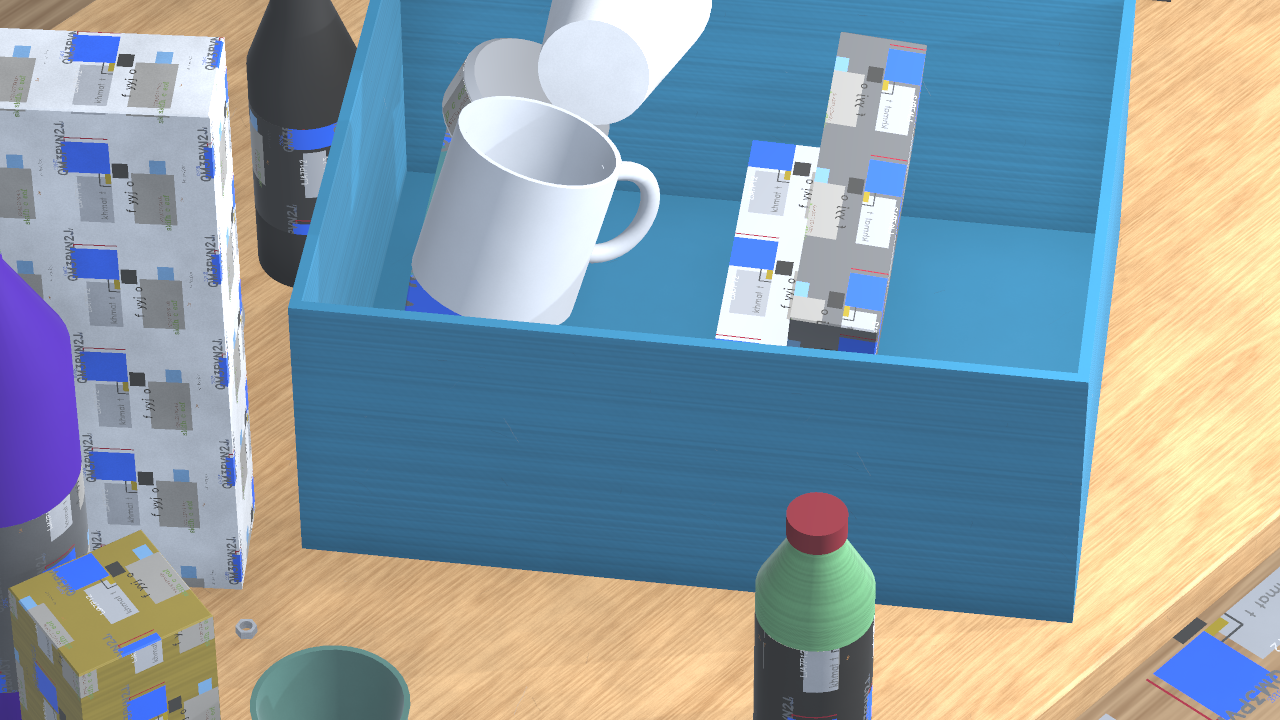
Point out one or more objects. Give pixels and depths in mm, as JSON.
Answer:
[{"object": "nut", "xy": [243, 625], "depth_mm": 3070}, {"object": "box", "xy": [857, 195], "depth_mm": 3043}]

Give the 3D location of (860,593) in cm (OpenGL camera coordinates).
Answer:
(10.7, -11.3, -292.0)

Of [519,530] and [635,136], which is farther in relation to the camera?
[635,136]

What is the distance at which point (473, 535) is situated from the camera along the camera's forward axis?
3.089 metres

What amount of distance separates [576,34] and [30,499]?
40.1cm

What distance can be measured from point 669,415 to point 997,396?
16.7 centimetres

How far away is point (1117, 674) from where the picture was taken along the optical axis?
3.075 metres

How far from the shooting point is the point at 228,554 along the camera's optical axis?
307.3cm

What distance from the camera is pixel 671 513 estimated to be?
3058 mm

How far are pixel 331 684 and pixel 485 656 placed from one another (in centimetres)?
11.7

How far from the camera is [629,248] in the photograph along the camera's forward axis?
10.192 feet

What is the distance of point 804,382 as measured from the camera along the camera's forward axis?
298.2cm

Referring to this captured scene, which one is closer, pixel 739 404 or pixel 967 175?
pixel 739 404

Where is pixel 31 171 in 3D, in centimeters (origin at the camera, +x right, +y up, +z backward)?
(-29.4, 9.1, -290.1)

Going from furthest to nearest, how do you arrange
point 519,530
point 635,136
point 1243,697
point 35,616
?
point 1243,697
point 635,136
point 519,530
point 35,616

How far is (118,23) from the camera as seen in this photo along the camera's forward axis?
3.419 meters

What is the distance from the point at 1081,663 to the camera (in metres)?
3.052

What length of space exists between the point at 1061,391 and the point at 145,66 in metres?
0.477
